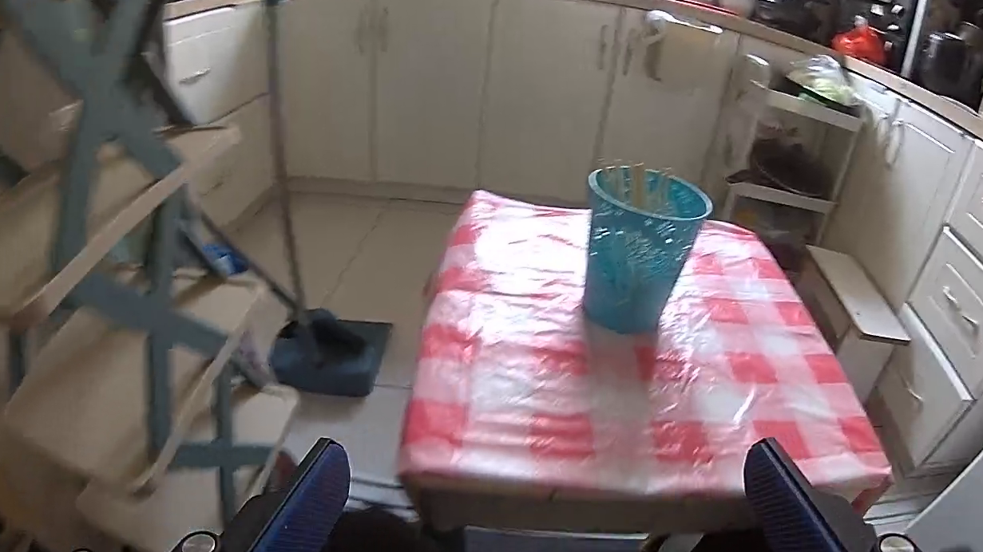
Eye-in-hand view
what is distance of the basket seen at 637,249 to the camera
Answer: 49.3 cm.
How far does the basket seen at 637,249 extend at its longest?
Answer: 19.5 cm.
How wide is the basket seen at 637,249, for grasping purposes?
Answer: 10.7 cm.
